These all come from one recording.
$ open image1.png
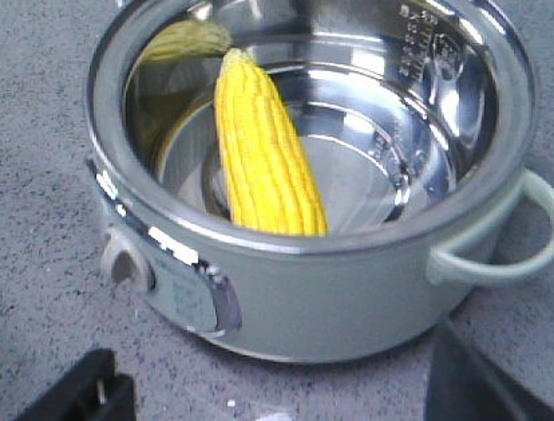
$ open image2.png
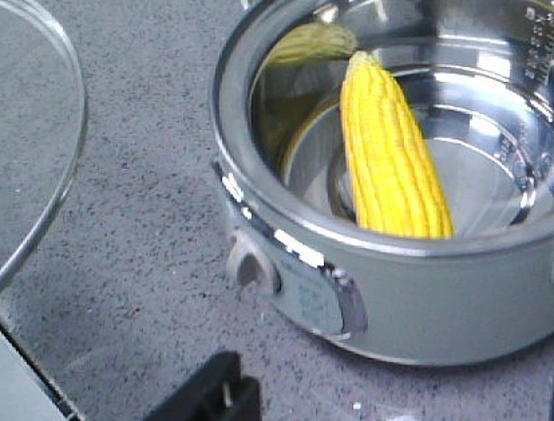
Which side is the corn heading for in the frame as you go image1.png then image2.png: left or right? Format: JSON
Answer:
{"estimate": "right"}
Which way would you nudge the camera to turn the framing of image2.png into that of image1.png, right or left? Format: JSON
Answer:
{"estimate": "right"}
